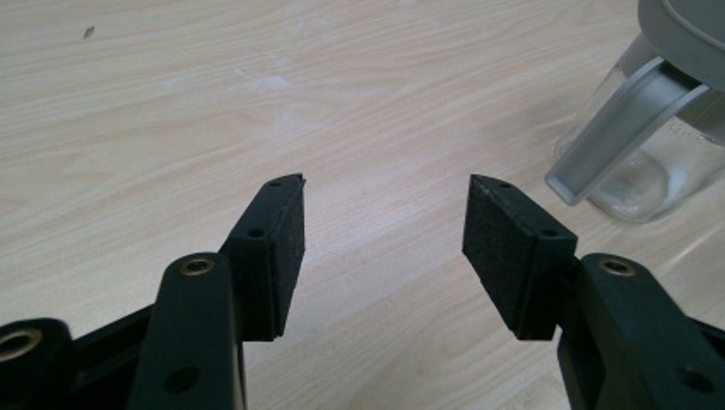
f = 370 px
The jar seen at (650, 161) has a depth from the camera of 18.5 centimetres.
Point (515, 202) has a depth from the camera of 9.4 centimetres.
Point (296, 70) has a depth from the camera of 26.8 centimetres.
